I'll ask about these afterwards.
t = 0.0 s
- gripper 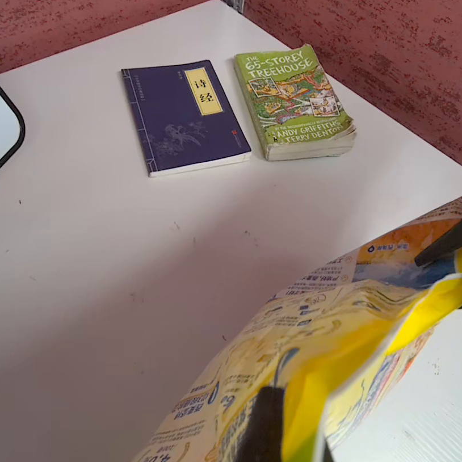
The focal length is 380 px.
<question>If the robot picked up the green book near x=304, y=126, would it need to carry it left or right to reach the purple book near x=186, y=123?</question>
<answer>Left.</answer>
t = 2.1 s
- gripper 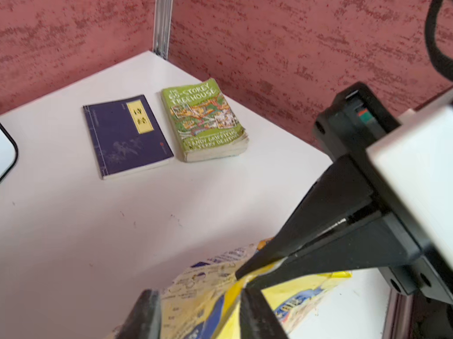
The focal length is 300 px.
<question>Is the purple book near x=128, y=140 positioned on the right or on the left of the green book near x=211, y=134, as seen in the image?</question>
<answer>Left.</answer>
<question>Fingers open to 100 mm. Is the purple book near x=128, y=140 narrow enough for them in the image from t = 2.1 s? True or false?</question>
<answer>False.</answer>
